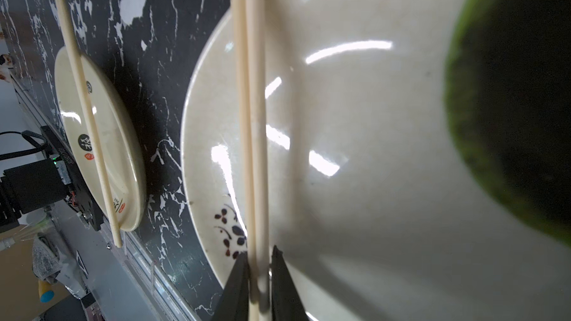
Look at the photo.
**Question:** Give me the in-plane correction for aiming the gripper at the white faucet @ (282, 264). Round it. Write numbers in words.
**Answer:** Not found.

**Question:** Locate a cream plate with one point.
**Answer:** (376, 121)

